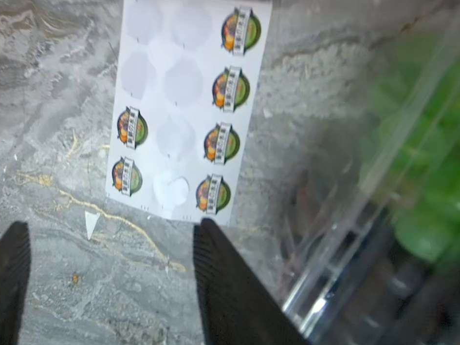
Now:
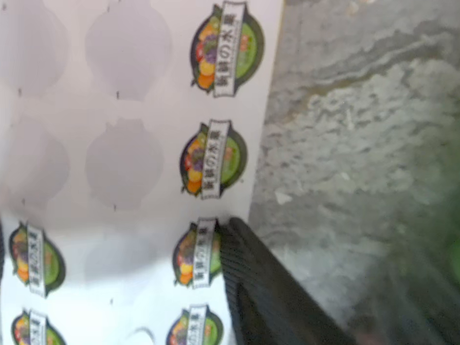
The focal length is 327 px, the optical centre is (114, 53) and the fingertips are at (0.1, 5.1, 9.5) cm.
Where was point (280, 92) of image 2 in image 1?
[267, 53]
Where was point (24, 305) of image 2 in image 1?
[121, 155]
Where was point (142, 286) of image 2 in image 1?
[185, 152]
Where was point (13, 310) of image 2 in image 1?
[115, 159]
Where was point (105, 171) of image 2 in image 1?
[173, 84]
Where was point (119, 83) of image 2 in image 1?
[185, 41]
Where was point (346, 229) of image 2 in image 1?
[305, 139]
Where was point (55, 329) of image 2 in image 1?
[137, 168]
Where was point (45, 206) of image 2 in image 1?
[141, 99]
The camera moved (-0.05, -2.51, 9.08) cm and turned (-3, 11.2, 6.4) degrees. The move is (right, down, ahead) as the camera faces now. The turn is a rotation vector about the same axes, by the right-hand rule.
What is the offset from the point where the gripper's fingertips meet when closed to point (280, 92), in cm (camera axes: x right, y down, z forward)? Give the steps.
Match in image 1: (267, 53)
Lens distortion: small
Without the rotation = (267, 53) rotated by (3, -11.2, -6.4) degrees = (193, 24)
Disparity in x = 193 − 280 = -87 px
Pixels from centre = 193 − 114 = 79 px
Depth = (focal length × move right − pixels from centre × move ahead) ÷ disparity = (327 × (-0.05) − 79 × 9.08) ÷ (-87) = (-16.35 − 717.32) ÷ (-87) = -733.67 ÷ (-87) = 8.4 cm
Right of the camera = (x − centre x) × depth ÷ focal length = (280 − 114) × 8.4 ÷ 327 = 4.3 cm
Down from the camera = (y − centre y) × depth ÷ focal length = (92 − 53) × 8.4 ÷ 327 = 1.0 cm
Offset = (right, down, depth) − fingertips = (4.3, 1.0, 8.4) − (0.1, 5.1, 9.5) = (4.2, -4.1, -1.1) cm
Between the fingers? no
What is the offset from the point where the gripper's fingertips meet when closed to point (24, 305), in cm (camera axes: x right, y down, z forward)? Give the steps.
Match in image 1: (121, 155)
Lens distortion: small
Without the rotation = (121, 155) rotated by (3, -11.2, -6.4) degrees = (67, 140)
Disparity in y = 140 − 305 = -165 px
Pixels from centre = 140 − 53 = 87 px
Depth = (focal length × move down − pixels from centre × move ahead) ÷ disparity = (327 × (-2.51) − 87 × 9.08) ÷ (-165) = (-820.77 − 789.96) ÷ (-165) = -1610.73 ÷ (-165) = 9.8 cm
Right of the camera ≈ -2.7 cm
Down from the camera ≈ 7.0 cm
Offset = (right, down, depth) − fingertips = (-2.7, 7.0, 9.8) − (0.1, 5.1, 9.5) = (-2.8, 1.9, 0.3) cm
Between the fingers? no
